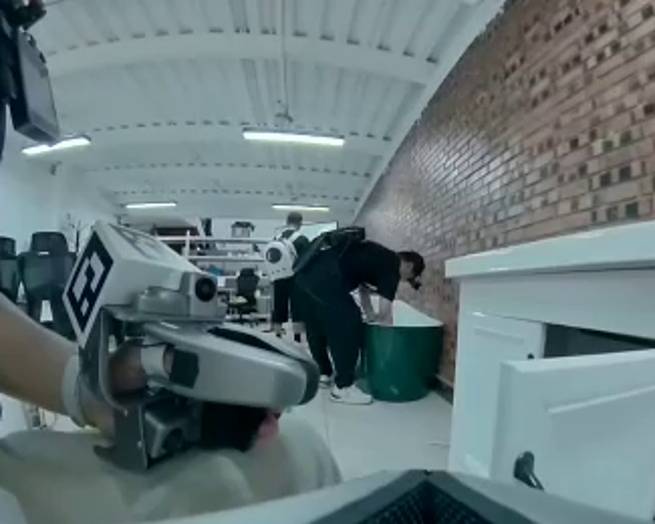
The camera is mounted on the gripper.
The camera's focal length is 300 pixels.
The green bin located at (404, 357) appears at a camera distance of 70.9 in.
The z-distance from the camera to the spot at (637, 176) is 23.4 in.
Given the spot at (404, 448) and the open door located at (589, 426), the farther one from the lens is the spot at (404, 448).
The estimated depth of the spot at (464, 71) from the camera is 75.0 in.
